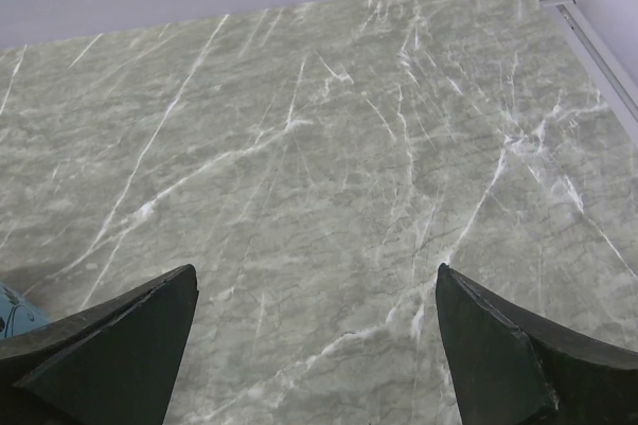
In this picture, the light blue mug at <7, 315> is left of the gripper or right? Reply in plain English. Relative to the end effector, the light blue mug at <7, 315> falls on the left.
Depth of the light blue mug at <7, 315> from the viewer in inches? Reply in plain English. The picture puts the light blue mug at <7, 315> at a depth of 6.7 in.
